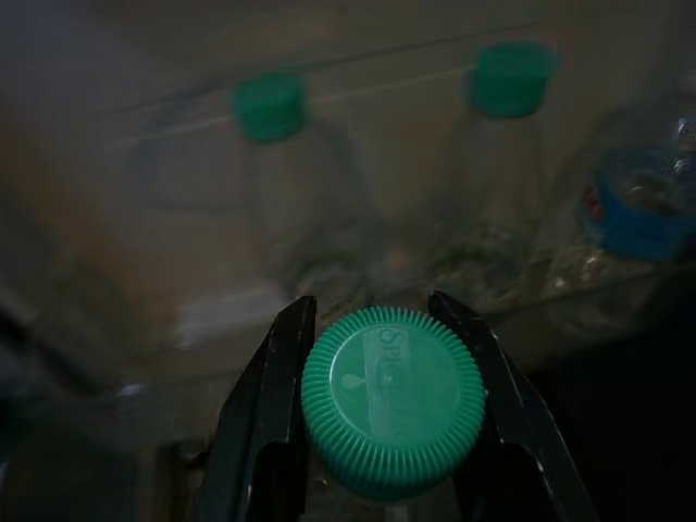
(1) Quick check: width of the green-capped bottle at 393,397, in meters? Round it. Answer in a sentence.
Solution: The width of the green-capped bottle at 393,397 is 0.03 m.
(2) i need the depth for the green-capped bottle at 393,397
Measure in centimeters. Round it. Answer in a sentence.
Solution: The estimated depth of the green-capped bottle at 393,397 from the camera is 7 cm.
